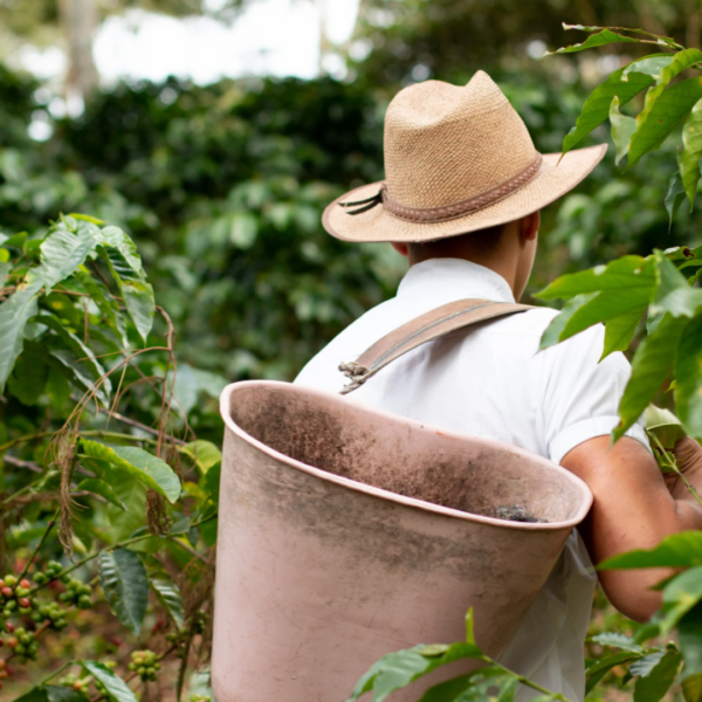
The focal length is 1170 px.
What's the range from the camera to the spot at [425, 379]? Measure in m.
1.29 metres
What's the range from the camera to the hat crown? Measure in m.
1.35 metres
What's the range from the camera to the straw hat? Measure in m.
1.35 metres
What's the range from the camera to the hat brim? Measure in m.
1.33 metres
